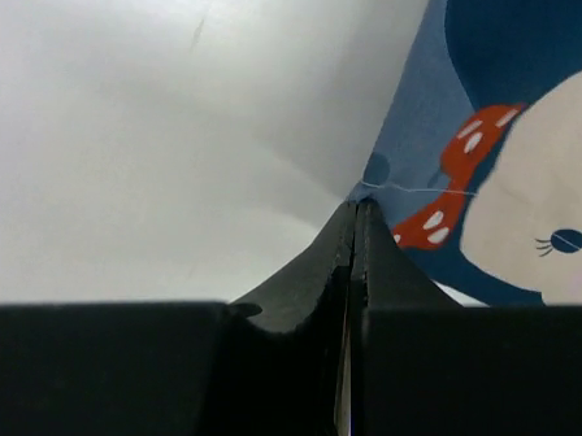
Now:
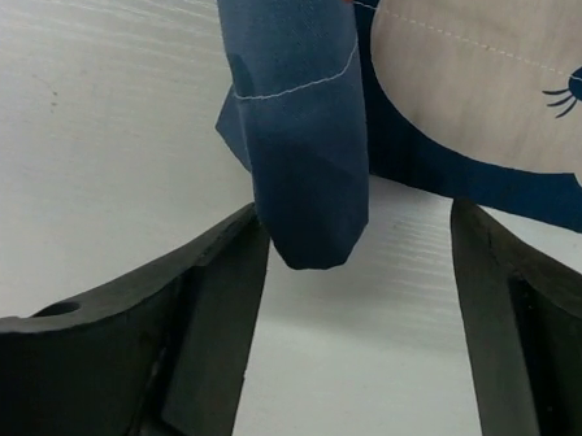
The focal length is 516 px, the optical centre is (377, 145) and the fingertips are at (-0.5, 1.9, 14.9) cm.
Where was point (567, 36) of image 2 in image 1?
[555, 210]
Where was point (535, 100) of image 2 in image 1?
[530, 243]
